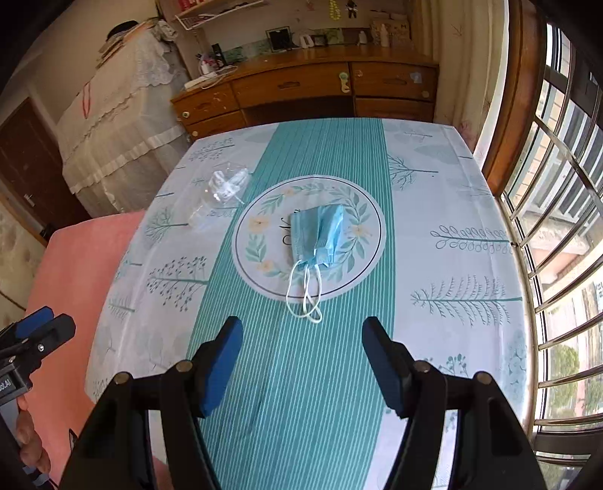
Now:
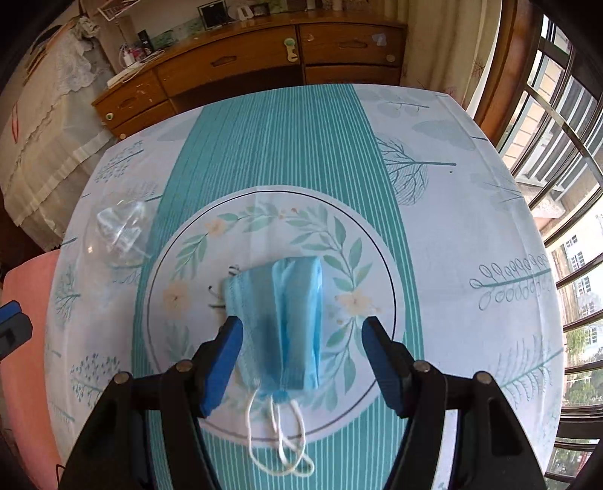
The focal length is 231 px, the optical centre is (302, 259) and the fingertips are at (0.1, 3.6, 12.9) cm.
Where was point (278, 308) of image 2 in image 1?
[318, 222]
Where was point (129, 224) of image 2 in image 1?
[234, 182]
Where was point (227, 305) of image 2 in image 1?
[291, 226]
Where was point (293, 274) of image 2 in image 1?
[328, 210]
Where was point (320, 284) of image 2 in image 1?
[341, 219]
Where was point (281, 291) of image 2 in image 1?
[321, 217]
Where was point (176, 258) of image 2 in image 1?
[262, 204]
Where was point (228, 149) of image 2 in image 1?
[298, 153]
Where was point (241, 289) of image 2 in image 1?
[300, 218]
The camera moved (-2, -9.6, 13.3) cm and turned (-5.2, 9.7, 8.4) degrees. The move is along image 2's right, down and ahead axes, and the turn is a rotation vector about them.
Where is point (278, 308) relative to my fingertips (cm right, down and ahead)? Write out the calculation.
Same point in image 1: (318, 222)
Lens distortion: small
Without the rotation = (318, 222) rotated by (5.2, -9.7, -8.4) degrees = (272, 201)
Shift in y = 201 - 308 = -107 px
Pixels from centre = 201 - 259 = -58 px
Depth = (focal length * move down - pixels from centre * move ahead) / shift = (231 * (-9.6) - (-58) * 13.3) / (-107) = (-2217.6 - (-771.4)) / (-107) = -1446.2 / (-107) = 13.5 cm
Right of the camera = (x - centre x) * depth / focal length = (278 - 302) * 13.5 / 231 = -1.4 cm
Down from the camera = (y - centre y) * depth / focal length = (308 - 259) * 13.5 / 231 = 2.9 cm
Offset = (right, down, depth) - fingertips = (-1.4, 2.9, 13.5) - (0.1, 3.6, 12.9) = (-1.5, -0.7, 0.6) cm
Would closing now pinch that exact spot? maybe
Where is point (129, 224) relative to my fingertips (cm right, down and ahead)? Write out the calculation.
Same point in image 1: (234, 182)
Lens distortion: large, but it mostly cancels out here
Without the rotation = (234, 182) rotated by (5.2, -9.7, -8.4) degrees = (172, 166)
Shift in y = 166 - 224 = -58 px
Pixels from centre = 166 - 259 = -93 px
Depth = (focal length * move down - pixels from centre * move ahead) / shift = (231 * (-9.6) - (-93) * 13.3) / (-58) = (-2217.6 - (-1236.9)) / (-58) = -980.7 / (-58) = 16.9 cm
Right of the camera ~ -16.2 cm
Down from the camera ~ -3.3 cm
Offset = (right, down, depth) - fingertips = (-16.2, -3.3, 16.9) - (0.1, 3.6, 12.9) = (-16.3, -6.9, 4.0) cm
Would closing now pinch that exact spot? no
